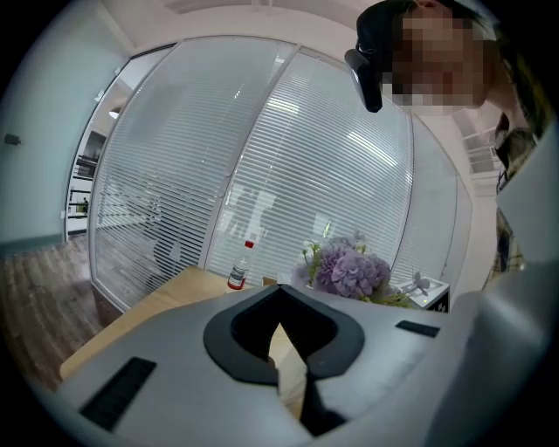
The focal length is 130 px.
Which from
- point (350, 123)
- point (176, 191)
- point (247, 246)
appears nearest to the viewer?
point (247, 246)

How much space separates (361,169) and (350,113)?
0.38m

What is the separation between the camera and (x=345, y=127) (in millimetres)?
605

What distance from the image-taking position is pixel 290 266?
610mm

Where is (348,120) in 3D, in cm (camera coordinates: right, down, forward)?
(39.8, -58.5, 60.5)

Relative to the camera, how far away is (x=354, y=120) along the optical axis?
60.8 centimetres

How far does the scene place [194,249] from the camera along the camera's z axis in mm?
551

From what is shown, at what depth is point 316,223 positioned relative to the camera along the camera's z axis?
612 mm

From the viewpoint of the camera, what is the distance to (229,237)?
1.885ft

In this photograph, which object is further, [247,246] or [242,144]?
[242,144]

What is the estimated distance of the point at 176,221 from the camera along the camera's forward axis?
0.54m

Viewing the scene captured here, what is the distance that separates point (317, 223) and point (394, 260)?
0.61 meters

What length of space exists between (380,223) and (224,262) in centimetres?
85.7

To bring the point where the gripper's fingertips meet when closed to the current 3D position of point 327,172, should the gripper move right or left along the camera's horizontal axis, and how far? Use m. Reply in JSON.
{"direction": "right", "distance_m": 0.226}

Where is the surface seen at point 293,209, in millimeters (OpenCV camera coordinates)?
(66, -56, 598)

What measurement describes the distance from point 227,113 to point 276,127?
26.2 cm

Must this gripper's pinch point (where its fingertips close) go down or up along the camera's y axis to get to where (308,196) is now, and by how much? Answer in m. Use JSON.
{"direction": "up", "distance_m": 0.168}

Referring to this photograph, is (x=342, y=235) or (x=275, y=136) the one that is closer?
(x=275, y=136)

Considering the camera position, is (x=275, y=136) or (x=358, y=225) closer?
(x=275, y=136)

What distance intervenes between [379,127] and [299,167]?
66.8 cm

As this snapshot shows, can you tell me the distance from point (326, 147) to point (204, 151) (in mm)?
597

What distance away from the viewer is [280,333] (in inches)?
13.62

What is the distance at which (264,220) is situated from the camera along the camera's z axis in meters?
0.59

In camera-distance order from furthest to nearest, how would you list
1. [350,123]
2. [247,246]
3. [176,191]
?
[350,123] > [176,191] > [247,246]

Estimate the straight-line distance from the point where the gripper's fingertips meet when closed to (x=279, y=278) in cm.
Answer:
45.8

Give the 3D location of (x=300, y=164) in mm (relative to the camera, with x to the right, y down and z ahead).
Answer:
(97, -269, 591)

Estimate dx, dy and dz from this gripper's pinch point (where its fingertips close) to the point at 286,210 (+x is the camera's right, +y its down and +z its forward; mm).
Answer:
(22, -101, 485)
